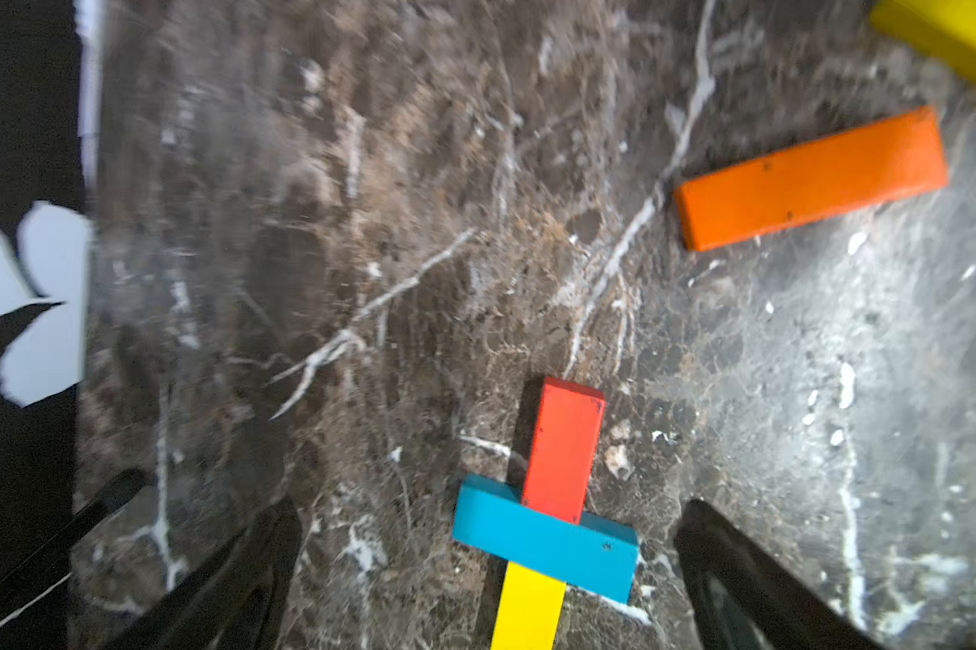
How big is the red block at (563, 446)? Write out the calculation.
Actual size ≈ 6.3 cm
Edge pixels: (549, 514), (576, 384)
Size in pixels = √((576 − 549)² + (514 − 384)²) = 133 px
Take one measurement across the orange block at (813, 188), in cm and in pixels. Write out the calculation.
Actual size ≈ 2.9 cm
Edge pixels: (801, 145), (822, 218)
Size in pixels = √((822 − 801)² + (218 − 145)²) = 76 px
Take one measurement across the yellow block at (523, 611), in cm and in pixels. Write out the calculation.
Actual size ≈ 3.1 cm
Edge pixels: (499, 607), (558, 619)
Size in pixels = √((558 − 499)² + (619 − 607)²) = 60 px
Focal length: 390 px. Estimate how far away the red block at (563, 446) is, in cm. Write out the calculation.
Distance = focal length × actual size / size in pixels = 390 × 6.3 / 133 = 18.5 cm
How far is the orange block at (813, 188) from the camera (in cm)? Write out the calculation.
Distance = focal length × actual size / size in pixels = 390 × 2.9 / 76 = 14.9 cm
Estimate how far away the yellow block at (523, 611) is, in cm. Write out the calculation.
Distance = focal length × actual size / size in pixels = 390 × 3.1 / 60 = 20.1 cm
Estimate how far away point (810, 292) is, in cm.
17.0
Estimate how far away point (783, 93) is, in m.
0.17
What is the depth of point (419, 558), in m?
0.23
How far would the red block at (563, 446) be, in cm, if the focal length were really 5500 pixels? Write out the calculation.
Distance = focal length × actual size / size in pixels = 5500 × 6.3 / 133 = 260.5 cm
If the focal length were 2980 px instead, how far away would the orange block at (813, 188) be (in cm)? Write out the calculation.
Distance = focal length × actual size / size in pixels = 2980 × 2.9 / 76 = 113.7 cm
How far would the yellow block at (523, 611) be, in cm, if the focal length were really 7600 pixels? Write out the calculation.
Distance = focal length × actual size / size in pixels = 7600 × 3.1 / 60 = 392.7 cm
